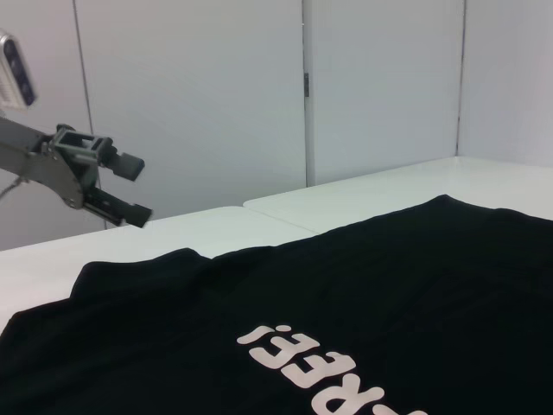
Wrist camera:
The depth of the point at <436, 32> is 43.3 inches.
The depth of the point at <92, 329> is 18.0 inches.
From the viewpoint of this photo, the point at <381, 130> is 43.0 inches away.
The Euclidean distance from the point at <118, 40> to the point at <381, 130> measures 21.1 inches.
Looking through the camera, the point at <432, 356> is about 15.7 inches away.
